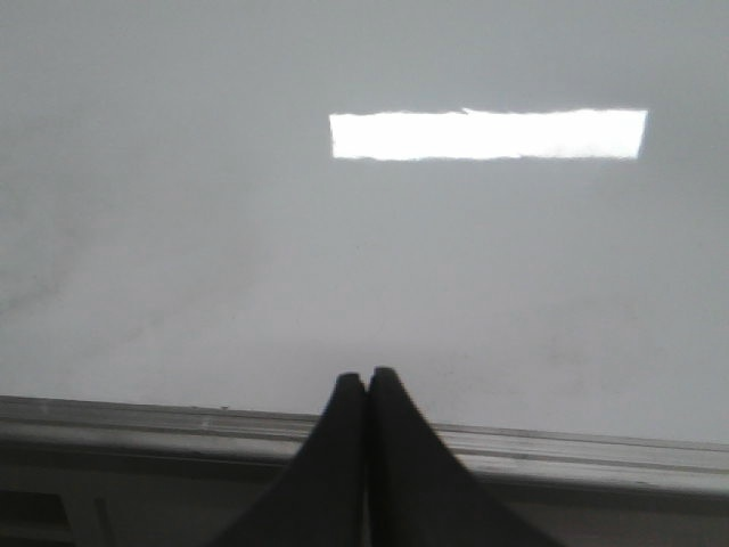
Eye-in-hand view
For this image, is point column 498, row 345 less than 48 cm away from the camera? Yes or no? yes
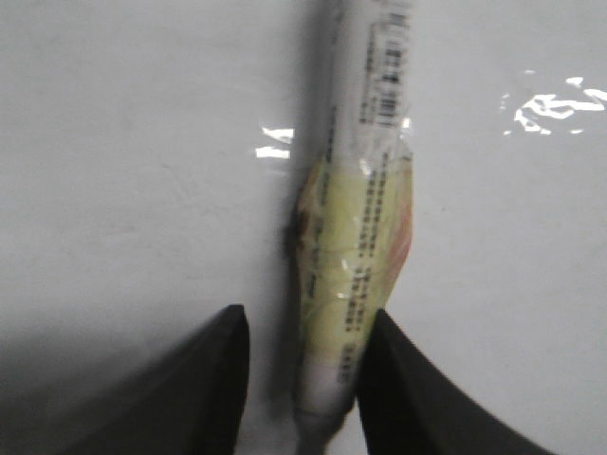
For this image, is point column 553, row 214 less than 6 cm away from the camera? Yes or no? no
